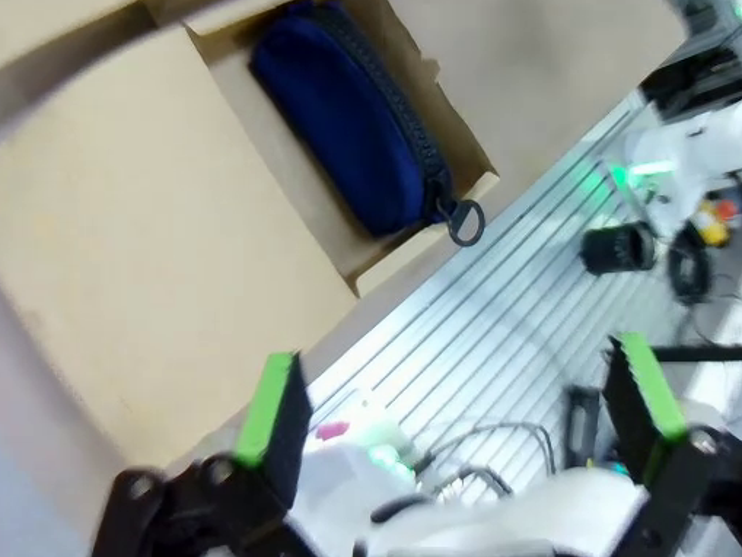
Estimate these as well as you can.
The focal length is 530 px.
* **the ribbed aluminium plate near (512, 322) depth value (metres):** 0.763
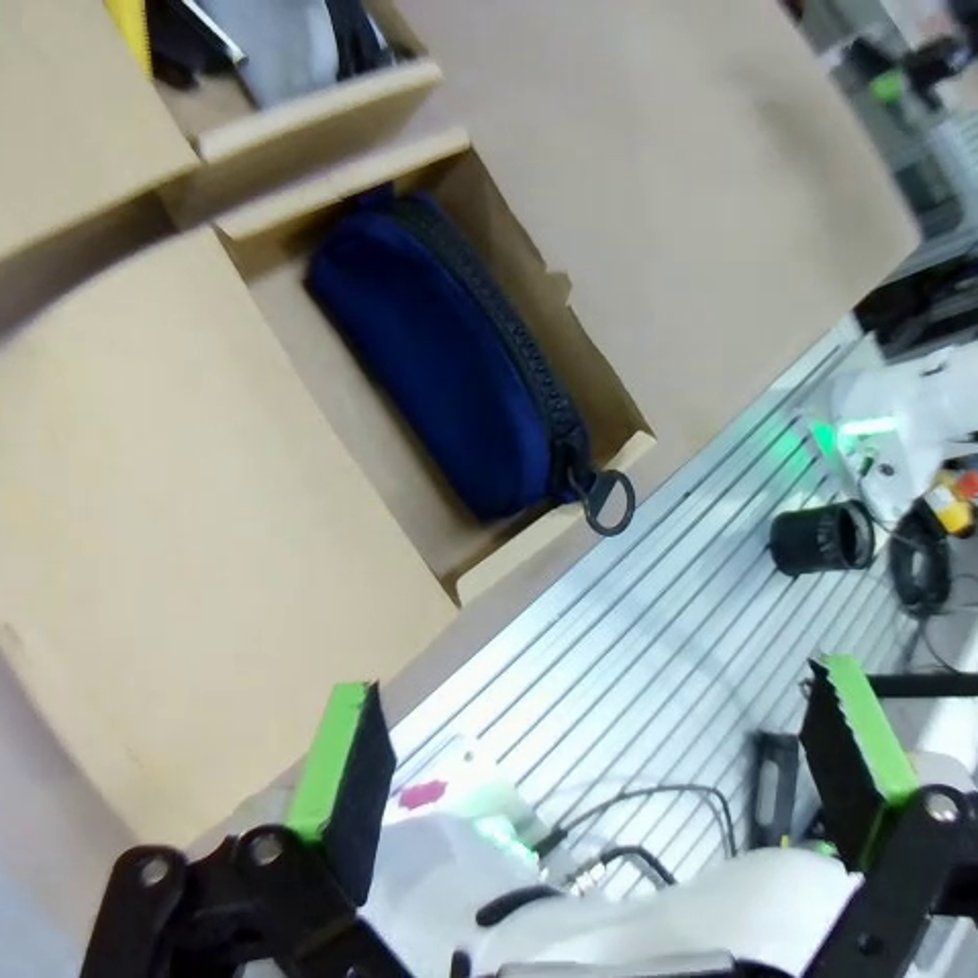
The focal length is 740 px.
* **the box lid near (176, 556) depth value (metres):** 0.310
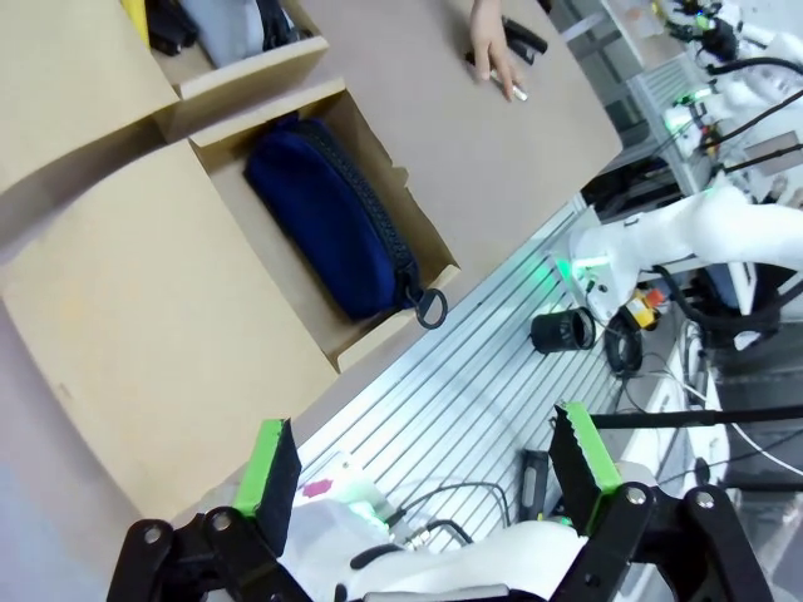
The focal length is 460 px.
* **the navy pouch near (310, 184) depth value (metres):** 0.425
